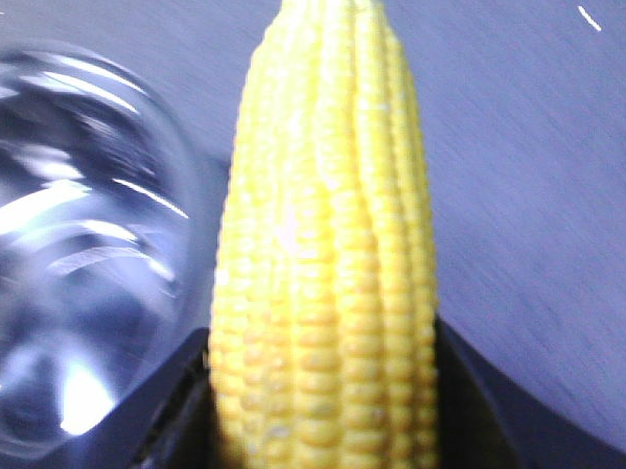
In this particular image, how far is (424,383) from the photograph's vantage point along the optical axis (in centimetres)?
8.5

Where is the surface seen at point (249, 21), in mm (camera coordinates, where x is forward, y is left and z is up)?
(458, 57, 190)

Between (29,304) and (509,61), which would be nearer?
(29,304)

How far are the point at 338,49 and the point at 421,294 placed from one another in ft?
0.161

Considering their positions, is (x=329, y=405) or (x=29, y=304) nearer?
(x=329, y=405)

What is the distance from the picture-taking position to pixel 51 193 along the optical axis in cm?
33.1

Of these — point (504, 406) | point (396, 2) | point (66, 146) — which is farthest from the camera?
point (396, 2)

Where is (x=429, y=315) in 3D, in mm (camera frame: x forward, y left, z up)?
(92, -21, -14)

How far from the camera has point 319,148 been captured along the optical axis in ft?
0.299

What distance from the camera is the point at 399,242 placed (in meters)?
0.089

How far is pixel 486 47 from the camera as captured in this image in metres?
0.400

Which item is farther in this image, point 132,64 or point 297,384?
point 132,64

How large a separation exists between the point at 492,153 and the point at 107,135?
9.79 inches

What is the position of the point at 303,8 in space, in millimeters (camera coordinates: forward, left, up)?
(105, 2, 46)

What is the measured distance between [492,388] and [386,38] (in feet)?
0.230

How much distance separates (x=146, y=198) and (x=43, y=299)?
91mm

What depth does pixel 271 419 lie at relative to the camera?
7.7 centimetres

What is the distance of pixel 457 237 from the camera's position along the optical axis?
330 millimetres

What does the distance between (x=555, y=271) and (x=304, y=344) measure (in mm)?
274

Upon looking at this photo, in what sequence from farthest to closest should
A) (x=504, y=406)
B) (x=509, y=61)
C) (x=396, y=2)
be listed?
(x=396, y=2)
(x=509, y=61)
(x=504, y=406)

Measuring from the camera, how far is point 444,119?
375 millimetres

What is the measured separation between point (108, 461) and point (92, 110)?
251 millimetres

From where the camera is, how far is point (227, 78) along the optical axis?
42.9cm
